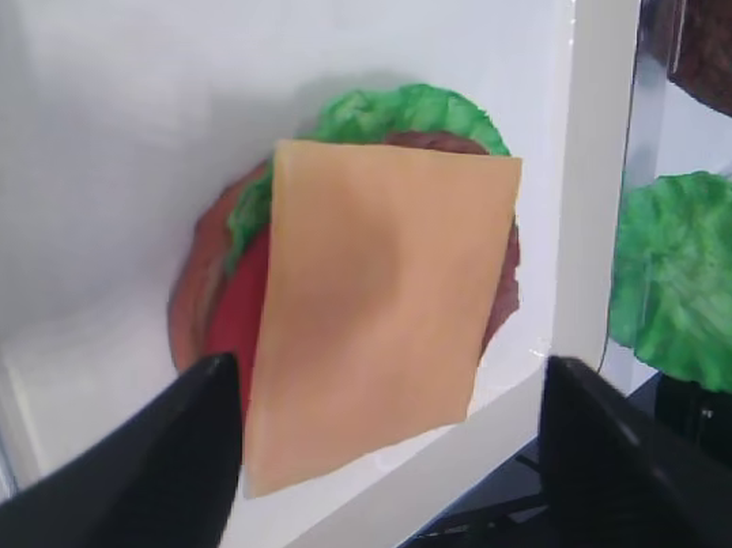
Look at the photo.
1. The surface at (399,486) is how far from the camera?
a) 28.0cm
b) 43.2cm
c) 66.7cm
a) 28.0cm
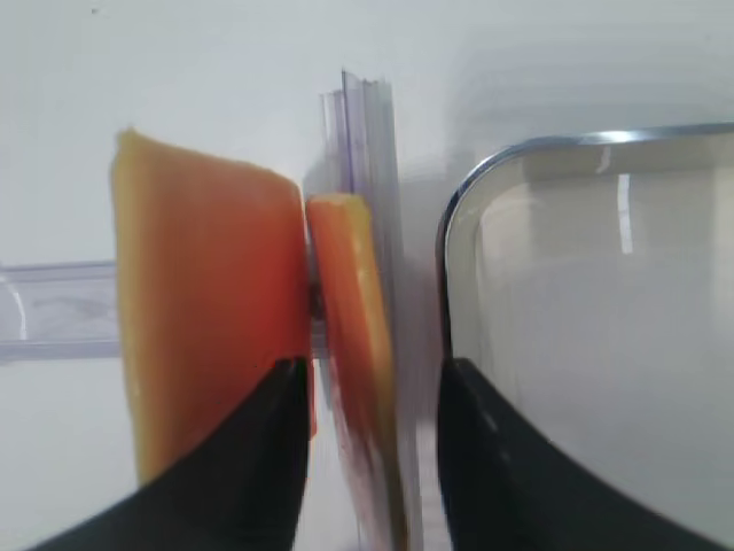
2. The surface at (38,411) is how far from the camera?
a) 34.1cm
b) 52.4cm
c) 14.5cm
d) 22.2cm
d) 22.2cm
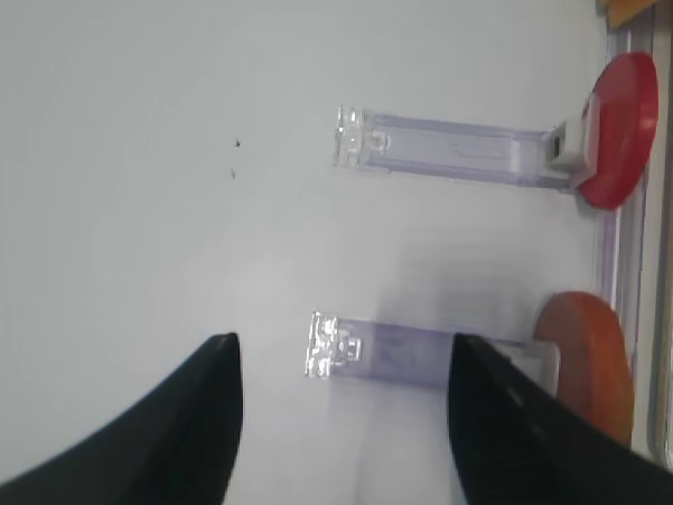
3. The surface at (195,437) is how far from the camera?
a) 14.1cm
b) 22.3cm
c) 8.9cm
c) 8.9cm
